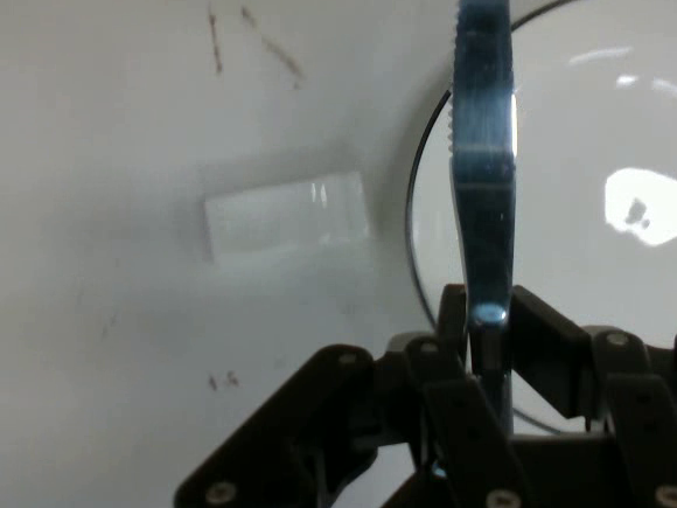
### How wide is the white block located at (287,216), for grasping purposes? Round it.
I'd say 0.03 m.

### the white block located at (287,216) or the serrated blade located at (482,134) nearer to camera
The serrated blade is in front.

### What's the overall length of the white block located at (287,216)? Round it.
I'd put the white block located at (287,216) at 0.07 m.

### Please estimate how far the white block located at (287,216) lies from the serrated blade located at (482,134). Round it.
Best guess: 0.18 m.

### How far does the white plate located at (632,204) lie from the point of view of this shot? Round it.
It's about 0.31 m away.

